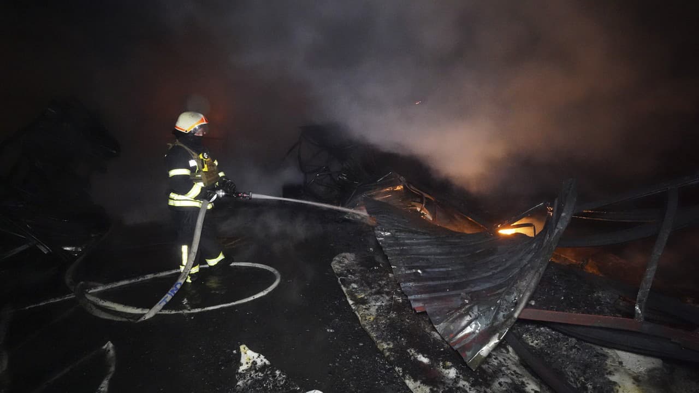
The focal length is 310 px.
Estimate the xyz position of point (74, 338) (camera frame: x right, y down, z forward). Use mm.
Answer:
(-2735, 1412, 3098)

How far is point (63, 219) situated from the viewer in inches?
197

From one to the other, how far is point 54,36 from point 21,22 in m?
0.56

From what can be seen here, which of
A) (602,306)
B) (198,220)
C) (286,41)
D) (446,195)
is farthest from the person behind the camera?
(286,41)

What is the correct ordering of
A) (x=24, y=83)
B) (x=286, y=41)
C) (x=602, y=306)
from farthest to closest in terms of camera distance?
(x=286, y=41), (x=24, y=83), (x=602, y=306)

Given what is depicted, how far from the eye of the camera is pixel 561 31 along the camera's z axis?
671cm

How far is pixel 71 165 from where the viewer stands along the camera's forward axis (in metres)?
5.69

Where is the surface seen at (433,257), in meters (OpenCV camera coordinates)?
(0.87, 0.63, 3.23)

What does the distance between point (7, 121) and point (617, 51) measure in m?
13.4

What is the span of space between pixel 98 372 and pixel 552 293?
13.2ft

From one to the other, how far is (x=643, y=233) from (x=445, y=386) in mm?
1837

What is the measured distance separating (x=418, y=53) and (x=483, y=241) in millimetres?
6482

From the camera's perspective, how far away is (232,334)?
3.09 m

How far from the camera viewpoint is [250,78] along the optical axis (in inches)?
424

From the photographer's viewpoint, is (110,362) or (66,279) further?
(66,279)

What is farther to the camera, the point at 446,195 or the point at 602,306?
the point at 446,195

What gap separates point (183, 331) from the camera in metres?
3.16

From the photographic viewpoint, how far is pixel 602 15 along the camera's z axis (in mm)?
6371

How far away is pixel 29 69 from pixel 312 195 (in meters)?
7.14

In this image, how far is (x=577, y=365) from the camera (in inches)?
95.1

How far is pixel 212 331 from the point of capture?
3.15m

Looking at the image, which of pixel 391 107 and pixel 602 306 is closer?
pixel 602 306

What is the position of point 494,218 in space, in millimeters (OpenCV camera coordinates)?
(2466, 372, 5297)
